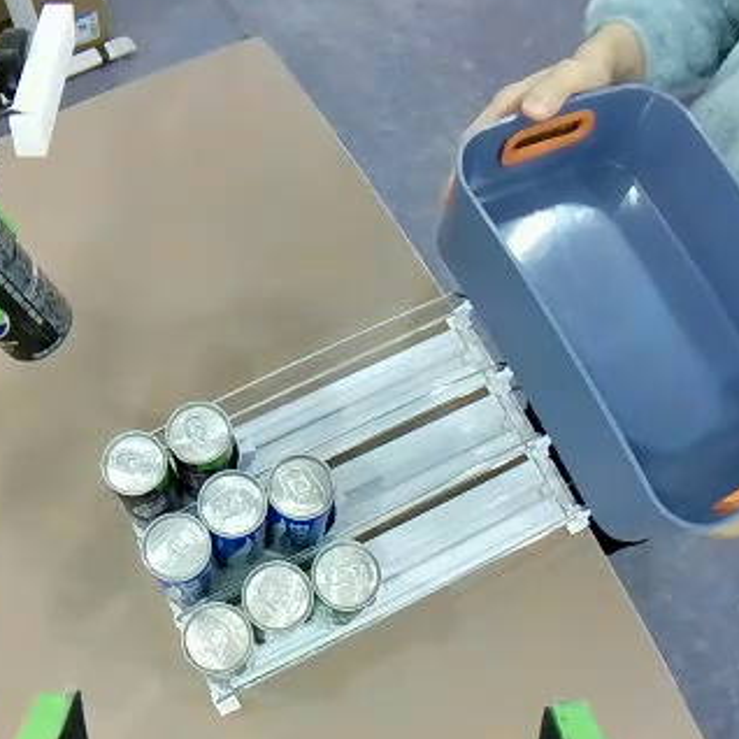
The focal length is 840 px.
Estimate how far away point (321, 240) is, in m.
0.838
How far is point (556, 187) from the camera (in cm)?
62.0
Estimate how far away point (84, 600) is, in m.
0.734
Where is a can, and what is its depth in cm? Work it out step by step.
Position in the image: (177, 544)
Endpoints: (156, 576), (211, 536)
Size in the image = sqrt((211 - 156)^2 + (576 - 536)^2) = 68 px
Physical size: about 4.9 cm
Distance = focal length * physical size / size in the image = 840 * 4.9 / 68 = 60.5 cm
